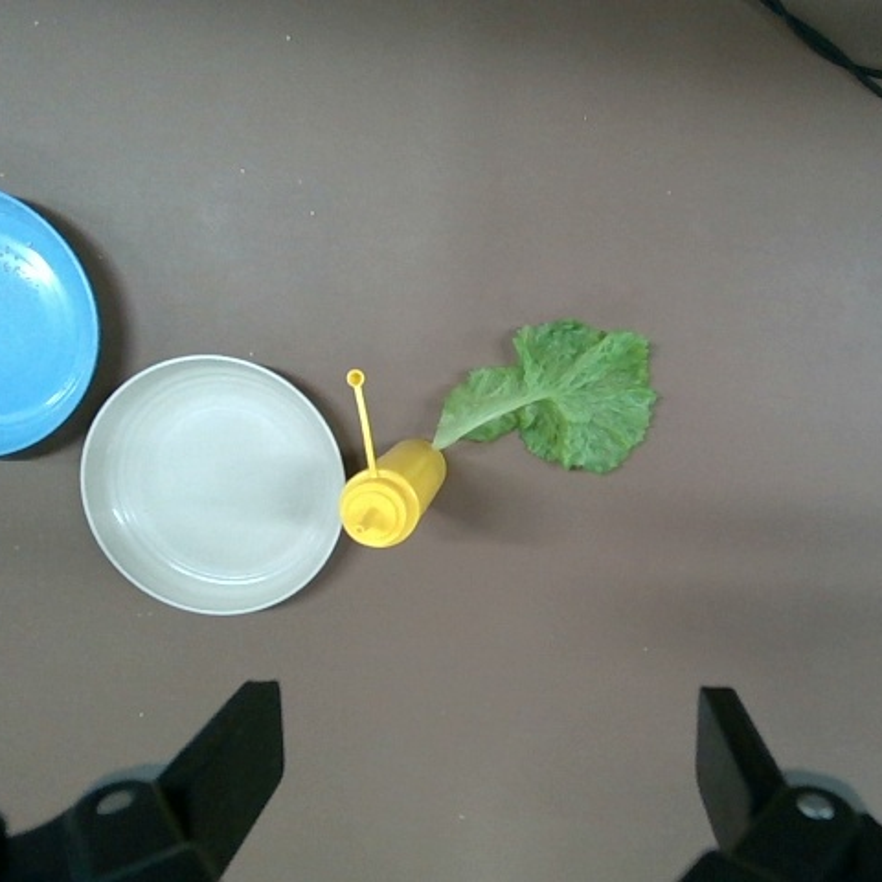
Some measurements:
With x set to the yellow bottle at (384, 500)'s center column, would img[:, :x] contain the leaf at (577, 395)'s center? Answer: No
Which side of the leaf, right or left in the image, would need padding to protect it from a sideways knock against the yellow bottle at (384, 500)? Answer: Left
